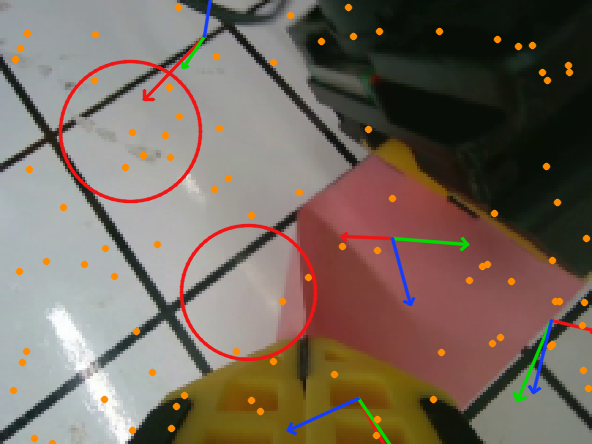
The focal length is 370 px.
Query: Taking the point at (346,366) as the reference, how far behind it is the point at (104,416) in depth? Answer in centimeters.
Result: ~6.1 centimeters.
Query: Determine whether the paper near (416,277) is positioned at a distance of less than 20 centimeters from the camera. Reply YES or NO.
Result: YES.
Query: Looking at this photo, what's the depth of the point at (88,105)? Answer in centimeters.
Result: ~17.1 centimeters.
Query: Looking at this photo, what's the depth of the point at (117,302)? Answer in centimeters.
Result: ~14.6 centimeters.
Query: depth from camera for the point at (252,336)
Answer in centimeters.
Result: ~14.2 centimeters.
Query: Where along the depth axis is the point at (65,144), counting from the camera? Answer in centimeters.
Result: ~16.6 centimeters.
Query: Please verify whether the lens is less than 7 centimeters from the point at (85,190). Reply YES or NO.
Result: NO.
